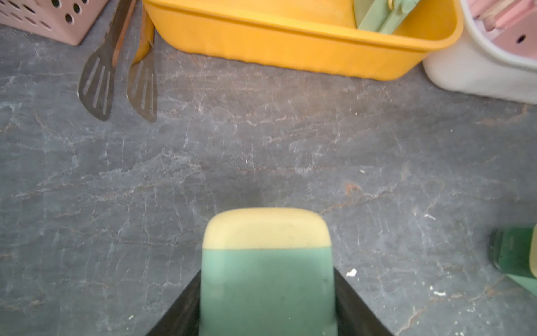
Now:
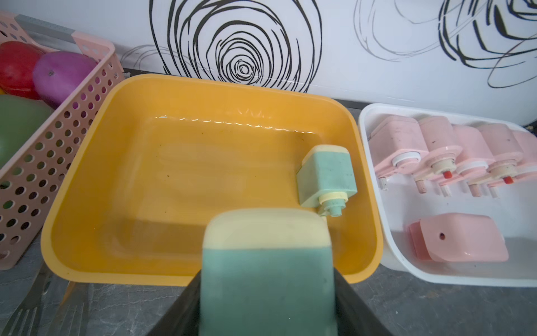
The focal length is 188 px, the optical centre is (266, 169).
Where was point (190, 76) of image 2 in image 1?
out of view
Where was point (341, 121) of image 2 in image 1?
out of view
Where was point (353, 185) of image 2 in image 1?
out of view
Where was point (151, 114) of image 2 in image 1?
out of view
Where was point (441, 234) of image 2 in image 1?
[520, 41]
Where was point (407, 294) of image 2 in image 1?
[463, 119]
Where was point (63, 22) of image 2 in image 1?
out of view
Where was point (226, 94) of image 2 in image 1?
out of view
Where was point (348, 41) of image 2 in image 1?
out of view
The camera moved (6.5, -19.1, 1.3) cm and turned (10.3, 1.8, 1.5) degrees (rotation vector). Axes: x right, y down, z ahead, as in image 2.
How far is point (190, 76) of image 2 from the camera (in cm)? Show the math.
In image 1: out of view, so can't triangulate
Depth ≈ 40.1 cm
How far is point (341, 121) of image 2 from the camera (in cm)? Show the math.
In image 1: out of view, so can't triangulate
Depth ≈ 30.3 cm
